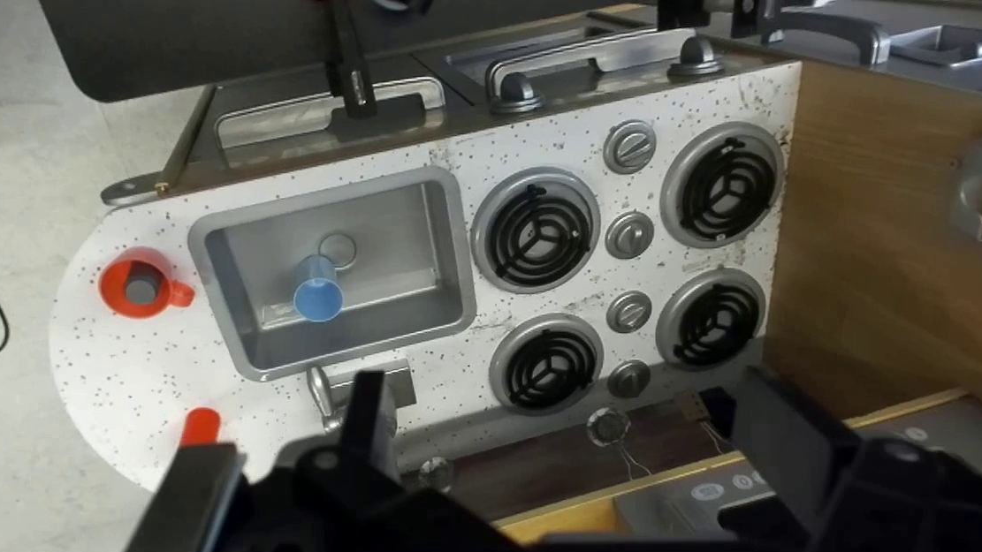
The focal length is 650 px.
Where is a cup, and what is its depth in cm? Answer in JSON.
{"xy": [139, 288], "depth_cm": 52.8}
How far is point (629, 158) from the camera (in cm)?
63.5
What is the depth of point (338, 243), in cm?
67.8
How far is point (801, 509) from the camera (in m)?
0.133
